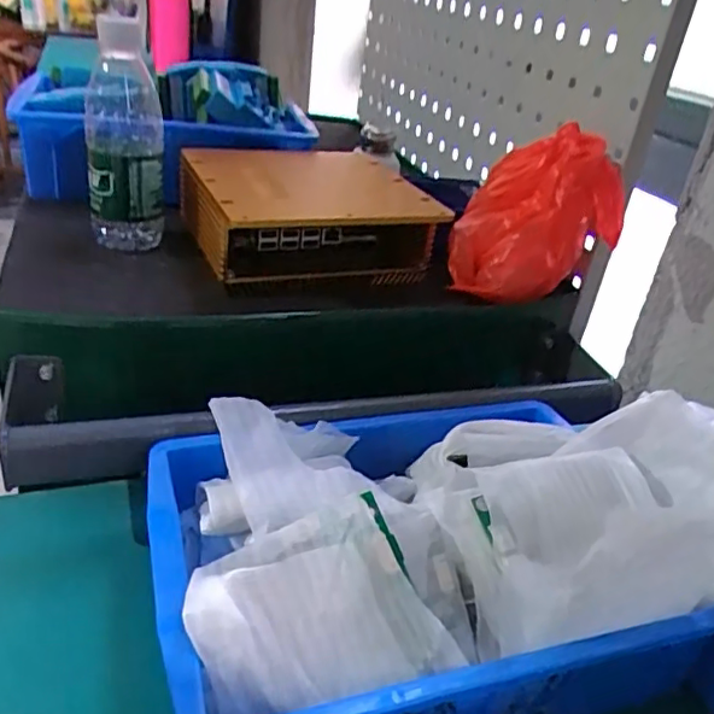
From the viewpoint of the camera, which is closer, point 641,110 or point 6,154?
point 641,110

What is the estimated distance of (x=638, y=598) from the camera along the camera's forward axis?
1.058ft

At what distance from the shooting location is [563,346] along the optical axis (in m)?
0.600

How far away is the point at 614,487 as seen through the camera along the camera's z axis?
1.201 feet

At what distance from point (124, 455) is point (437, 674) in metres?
0.230

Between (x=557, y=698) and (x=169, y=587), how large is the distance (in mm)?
206

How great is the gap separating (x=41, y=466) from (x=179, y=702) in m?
0.194

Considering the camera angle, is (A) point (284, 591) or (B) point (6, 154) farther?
(B) point (6, 154)

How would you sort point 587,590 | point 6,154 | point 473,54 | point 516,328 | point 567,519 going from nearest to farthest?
point 587,590 → point 567,519 → point 516,328 → point 473,54 → point 6,154

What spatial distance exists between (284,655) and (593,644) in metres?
0.147

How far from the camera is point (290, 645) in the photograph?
0.298m

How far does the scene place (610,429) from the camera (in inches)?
15.96

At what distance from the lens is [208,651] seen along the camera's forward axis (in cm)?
29.4

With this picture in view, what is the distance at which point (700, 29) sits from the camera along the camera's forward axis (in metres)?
0.723

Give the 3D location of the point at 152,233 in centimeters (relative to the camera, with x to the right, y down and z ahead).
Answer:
(-17.2, -10.4, 56.8)

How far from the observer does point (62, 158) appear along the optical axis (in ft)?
1.966

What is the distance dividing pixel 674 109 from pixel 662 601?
0.535 metres

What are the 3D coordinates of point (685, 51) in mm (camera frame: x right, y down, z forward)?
(359, -334, 736)

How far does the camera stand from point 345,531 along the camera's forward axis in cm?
31.3

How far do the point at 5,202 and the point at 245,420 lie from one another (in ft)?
8.389

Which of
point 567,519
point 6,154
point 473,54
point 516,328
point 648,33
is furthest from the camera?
point 6,154

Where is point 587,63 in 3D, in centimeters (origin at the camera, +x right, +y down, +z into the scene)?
(19.3, -24.6, 56.4)

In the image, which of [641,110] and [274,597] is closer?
[274,597]
